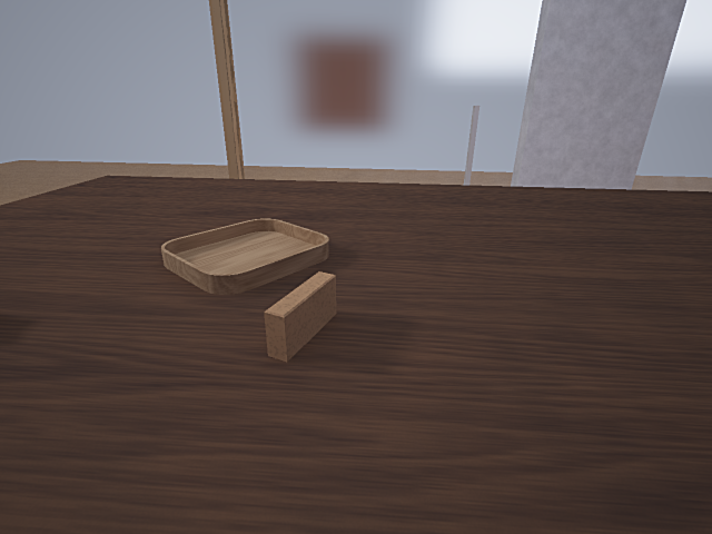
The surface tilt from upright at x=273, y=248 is 90 degrees.
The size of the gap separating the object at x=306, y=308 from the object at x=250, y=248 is 5.6 centimeters.
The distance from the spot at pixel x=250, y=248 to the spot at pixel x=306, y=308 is 15.1 centimeters.
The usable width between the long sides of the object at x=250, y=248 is 9.3 centimeters.
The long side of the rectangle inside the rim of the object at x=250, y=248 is 10.6 centimeters.
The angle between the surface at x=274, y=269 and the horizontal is 89 degrees.
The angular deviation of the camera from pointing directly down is 67 degrees.
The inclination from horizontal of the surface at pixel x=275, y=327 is 90 degrees.
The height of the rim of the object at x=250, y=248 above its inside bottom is 1.2 centimeters.
